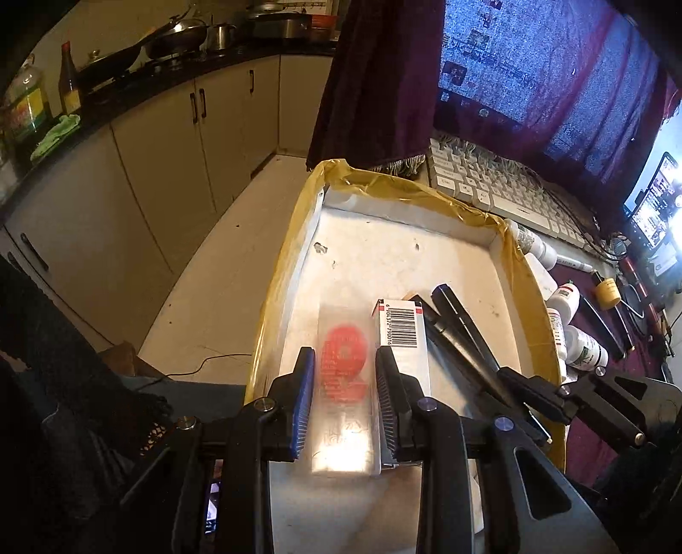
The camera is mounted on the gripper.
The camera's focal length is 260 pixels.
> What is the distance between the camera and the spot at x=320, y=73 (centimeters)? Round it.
108
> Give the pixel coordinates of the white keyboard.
x=490, y=187
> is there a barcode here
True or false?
true
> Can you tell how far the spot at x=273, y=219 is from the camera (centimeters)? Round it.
122
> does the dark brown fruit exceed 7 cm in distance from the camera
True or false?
dark brown fruit not found
